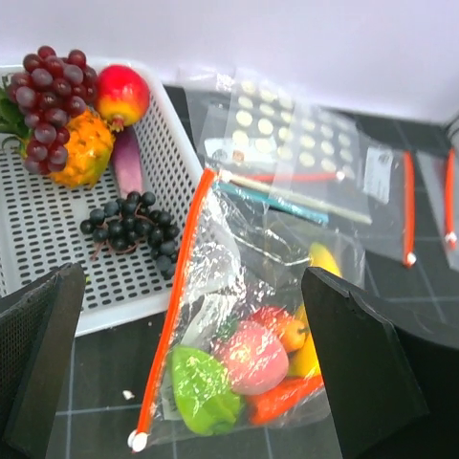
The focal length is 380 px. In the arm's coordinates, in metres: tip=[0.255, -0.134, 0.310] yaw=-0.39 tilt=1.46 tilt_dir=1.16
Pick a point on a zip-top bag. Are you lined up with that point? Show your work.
Zip-top bag: pixel (235, 367)
Going straight down, the gripper lands at: (123, 400)
Gap right in the image: about 0.094 m
Gap up in the image: about 0.020 m
Image right, in the arm's axes = (cos(yaw), sin(yaw)) = (cos(-0.39), sin(-0.39)) = (0.925, -0.380)
Image up, in the arm's axes = (-sin(yaw), cos(yaw)) = (0.380, 0.925)
Move = gap right * image right + gap up * image up = 0.094 * (0.925, -0.380) + 0.020 * (0.380, 0.925) = (0.095, -0.017) m
Target = tip + move = (0.255, -0.134) + (0.095, -0.017) = (0.350, -0.151) m
Distance to move = sqrt(0.095^2 + (-0.017)^2) = 0.097 m
Lined up (within 0.02 m)? 0.097 >= 0.02, so no
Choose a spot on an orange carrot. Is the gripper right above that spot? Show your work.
Orange carrot: pixel (268, 405)
Going straight down, the gripper lands at: (123, 400)
Gap right in the image: about 0.135 m
Gap up in the image: about -0.008 m
Image right, in the arm's axes = (cos(yaw), sin(yaw)) = (cos(-0.39), sin(-0.39)) = (0.925, -0.380)
Image up, in the arm's axes = (-sin(yaw), cos(yaw)) = (0.380, 0.925)
Move = gap right * image right + gap up * image up = 0.135 * (0.925, -0.380) + (-0.008) * (0.380, 0.925) = (0.122, -0.059) m
Target = tip + move = (0.255, -0.134) + (0.122, -0.059) = (0.377, -0.193) m
Distance to move = sqrt(0.122^2 + (-0.059)^2) = 0.136 m
Lined up (within 0.02 m)? 0.136 >= 0.02, so no
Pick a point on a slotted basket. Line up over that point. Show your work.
Slotted basket: pixel (10, 224)
Going straight down, the gripper lands at: (123, 400)
Gap right in the image: about -0.155 m
Gap up in the image: about 0.187 m
Image right, in the arm's axes = (cos(yaw), sin(yaw)) = (cos(-0.39), sin(-0.39)) = (0.925, -0.380)
Image up, in the arm's axes = (-sin(yaw), cos(yaw)) = (0.380, 0.925)
Move = gap right * image right + gap up * image up = -0.155 * (0.925, -0.380) + 0.187 * (0.380, 0.925) = (-0.072, 0.232) m
Target = tip + move = (0.255, -0.134) + (-0.072, 0.232) = (0.183, 0.098) m
Distance to move = sqrt((-0.072)^2 + 0.232^2) = 0.243 m
Lined up before moving (within 0.02 m)? 0.243 >= 0.02, so no
